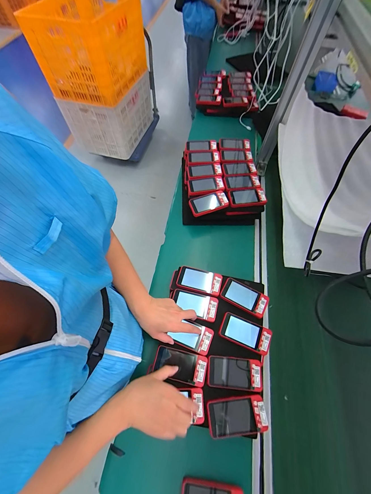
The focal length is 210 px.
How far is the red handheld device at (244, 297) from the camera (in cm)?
55.5
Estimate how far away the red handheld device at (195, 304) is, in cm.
54.9
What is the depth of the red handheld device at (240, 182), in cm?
71.9
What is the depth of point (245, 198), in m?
0.681
